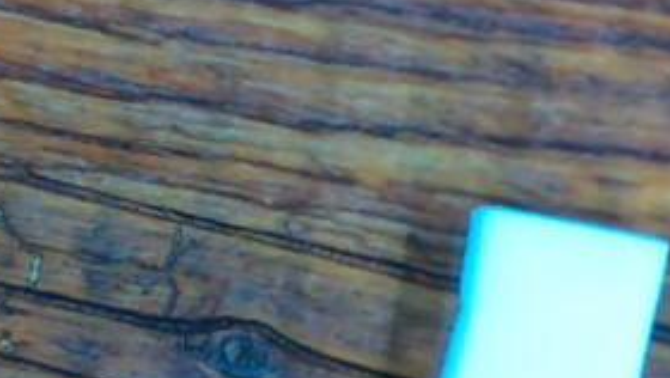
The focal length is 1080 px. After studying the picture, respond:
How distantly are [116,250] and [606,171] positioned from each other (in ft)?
0.66

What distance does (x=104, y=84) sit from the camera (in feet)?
1.44

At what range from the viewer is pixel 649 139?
1.485 ft

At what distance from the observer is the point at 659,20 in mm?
456

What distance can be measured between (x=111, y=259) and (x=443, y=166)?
14.1 centimetres

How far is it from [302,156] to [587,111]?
0.381 feet

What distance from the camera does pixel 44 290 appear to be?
431 mm

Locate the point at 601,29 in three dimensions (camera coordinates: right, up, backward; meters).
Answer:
(0.107, 0.063, -0.454)

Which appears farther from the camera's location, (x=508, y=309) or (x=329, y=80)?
(x=329, y=80)

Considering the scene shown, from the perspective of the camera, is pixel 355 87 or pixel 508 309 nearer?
pixel 508 309

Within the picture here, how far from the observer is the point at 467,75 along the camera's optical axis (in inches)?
17.65

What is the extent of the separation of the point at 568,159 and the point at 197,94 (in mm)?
152

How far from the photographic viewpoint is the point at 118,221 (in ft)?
1.43

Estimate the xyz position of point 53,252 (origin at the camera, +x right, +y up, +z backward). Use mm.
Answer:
(-114, -25, -432)

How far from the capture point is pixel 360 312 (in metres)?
0.44

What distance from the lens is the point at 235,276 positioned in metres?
0.44

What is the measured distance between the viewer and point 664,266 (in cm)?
42.0

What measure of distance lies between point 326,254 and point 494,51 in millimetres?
106

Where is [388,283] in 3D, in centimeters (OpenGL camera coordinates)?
(2.2, -3.9, -44.1)
